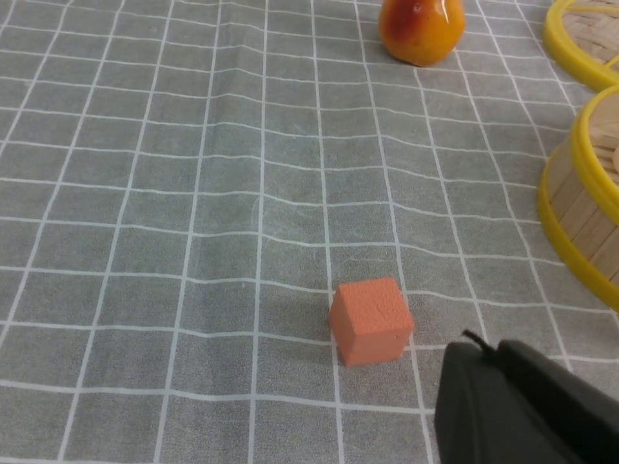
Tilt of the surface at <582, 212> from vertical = 2°
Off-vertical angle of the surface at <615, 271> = 1°
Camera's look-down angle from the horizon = 47°
